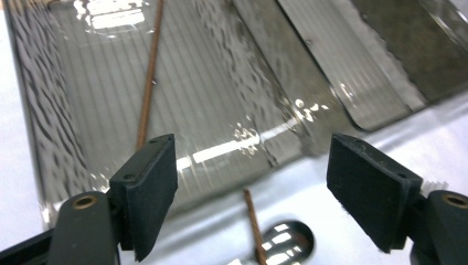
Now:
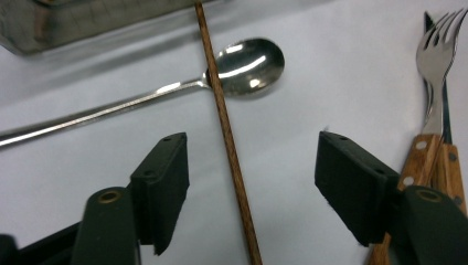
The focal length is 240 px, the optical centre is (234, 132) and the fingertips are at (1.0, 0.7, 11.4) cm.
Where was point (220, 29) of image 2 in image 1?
[262, 205]
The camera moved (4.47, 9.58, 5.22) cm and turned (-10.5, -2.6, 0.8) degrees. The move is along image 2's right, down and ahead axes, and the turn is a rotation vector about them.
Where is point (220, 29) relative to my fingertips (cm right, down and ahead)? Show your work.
In image 1: (262, 205)
Lens distortion: small
With the camera's turn undone = (262, 205) rotated by (10.5, 2.6, -0.8) degrees = (273, 159)
Shift in y = 159 − 29 = 130 px
Pixels from centre = 159 − 132 = 27 px
Depth = (focal length × move down − pixels from centre × move ahead) ÷ shift = (240 × 9.58 − 27 × 5.22) ÷ 130 = (2299.2 − 140.94) ÷ 130 = 2158.26 ÷ 130 = 16.6 cm
Right of the camera = (x − centre x) × depth ÷ focal length = (220 − 234) × 16.6 ÷ 240 = -1.0 cm
Down from the camera = (y − centre y) × depth ÷ focal length = (29 − 132) × 16.6 ÷ 240 = -7.1 cm
From the fingertips = (right, down, depth) − fingertips = (-1.0, -7.1, 16.6) − (1.0, 0.7, 11.4) = (-2.0, -7.8, 5.2) cm
Would the fingertips close on that exact spot? no
